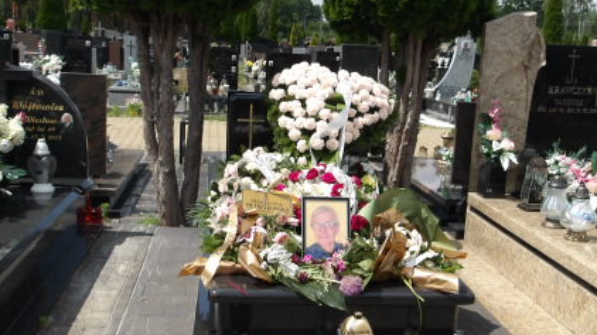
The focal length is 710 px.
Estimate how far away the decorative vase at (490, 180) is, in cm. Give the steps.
Edge pixels: (491, 159), (491, 197)
True size: about 27.3 cm
Apparent size = 197 - 159 = 38 px
Depth = focal length * true size / apparent size = 710 * 27.3 / 38 = 510.1 cm
